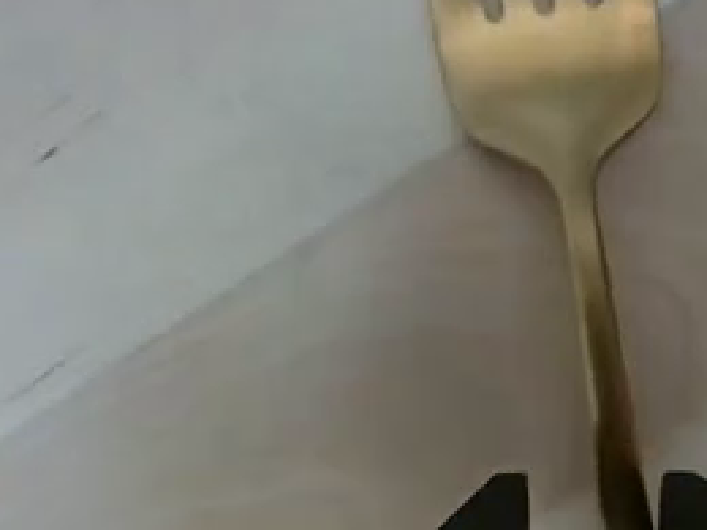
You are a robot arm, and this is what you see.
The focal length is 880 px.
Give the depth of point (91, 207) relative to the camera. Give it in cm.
11.9 centimeters
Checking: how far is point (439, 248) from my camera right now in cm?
11.2 centimeters
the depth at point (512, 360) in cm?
11.1 centimeters
